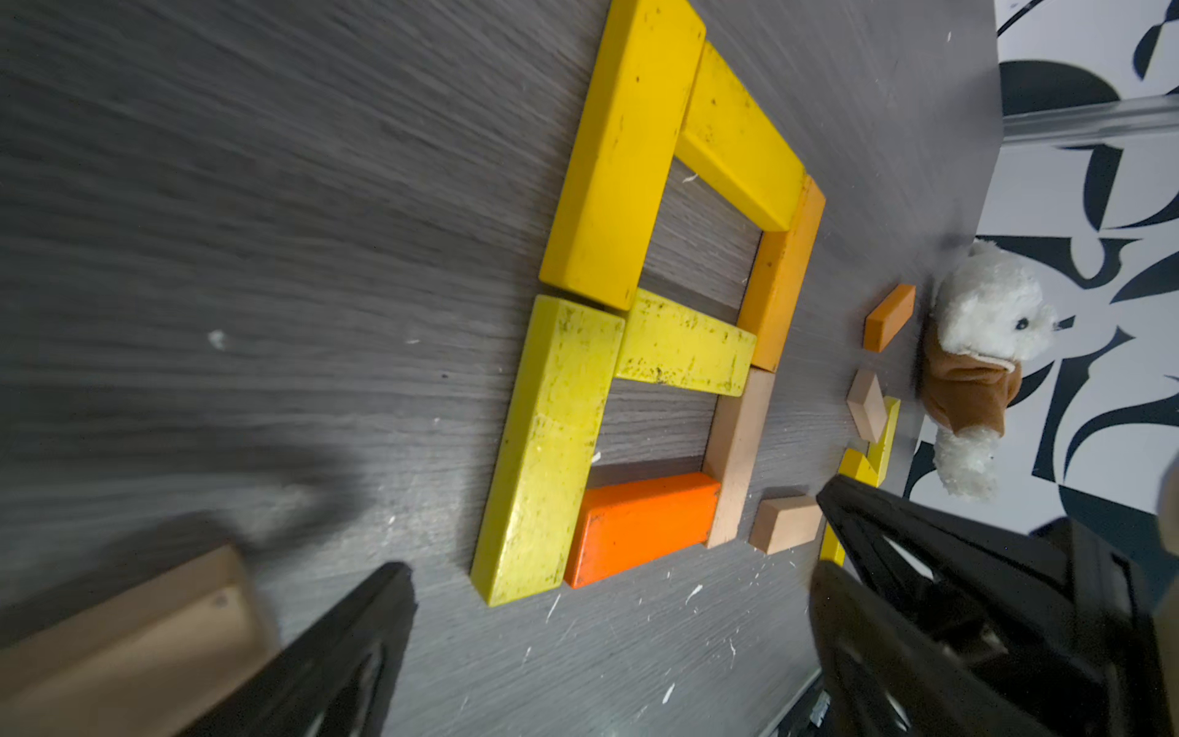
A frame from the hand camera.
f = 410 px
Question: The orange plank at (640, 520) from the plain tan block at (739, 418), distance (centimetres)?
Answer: It comes to 7.2 cm.

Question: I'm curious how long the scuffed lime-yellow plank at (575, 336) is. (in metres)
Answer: Around 0.089 m, longest side.

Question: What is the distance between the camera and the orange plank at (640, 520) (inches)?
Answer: Roughly 6.5 in from the viewpoint.

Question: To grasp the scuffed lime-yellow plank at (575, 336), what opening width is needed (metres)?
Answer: Looks like 0.031 m.

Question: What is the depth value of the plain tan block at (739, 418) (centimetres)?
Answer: 20.2 cm.

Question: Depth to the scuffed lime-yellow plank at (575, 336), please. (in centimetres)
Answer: Somewhere near 12.3 cm.

